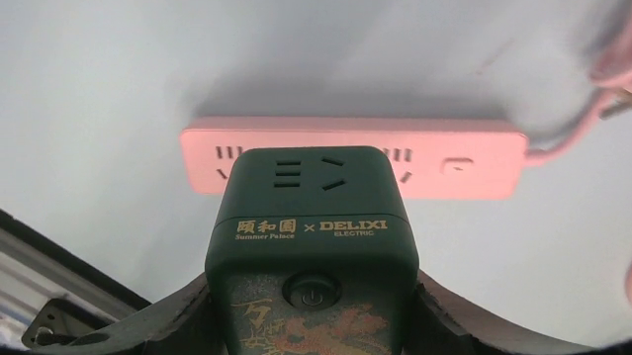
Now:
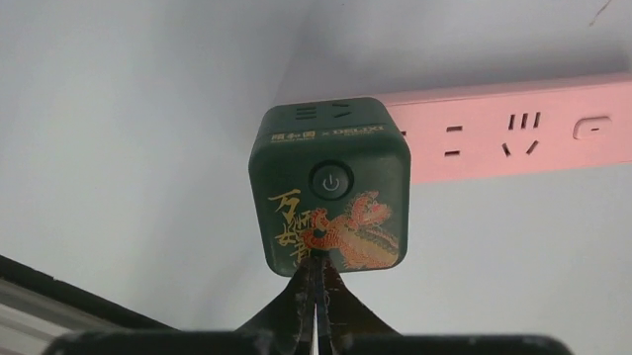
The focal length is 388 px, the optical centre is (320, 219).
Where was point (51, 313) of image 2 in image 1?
[8, 250]
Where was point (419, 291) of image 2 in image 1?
hidden
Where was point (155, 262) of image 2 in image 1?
[98, 221]
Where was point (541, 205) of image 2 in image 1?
[429, 227]
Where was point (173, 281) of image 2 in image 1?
[112, 239]
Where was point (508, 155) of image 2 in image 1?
hidden
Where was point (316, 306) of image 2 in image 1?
on the gripper
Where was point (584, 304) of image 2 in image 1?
hidden
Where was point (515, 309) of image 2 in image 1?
hidden
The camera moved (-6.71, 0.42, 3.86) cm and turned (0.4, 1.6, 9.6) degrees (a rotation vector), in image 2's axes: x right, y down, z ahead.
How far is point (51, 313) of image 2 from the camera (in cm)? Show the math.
In image 1: (8, 250)
Lens distortion: small
Corrected for the turn = (8, 250) rotated by (-0.4, -1.6, -9.6) degrees = (0, 307)
Parallax in x = 0 - 51 = -51 px
Pixels from centre = 0 - 320 = -320 px
Depth = (focal length * move right - pixels from centre * move ahead) / parallax = (388 * (-6.71) - (-320) * 3.86) / (-51) = (-2603.48 - (-1235.2)) / (-51) = -1368.28 / (-51) = 26.8 cm
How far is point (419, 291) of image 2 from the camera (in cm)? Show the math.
In image 1: hidden, so can't triangulate
Depth: about 26.9 cm
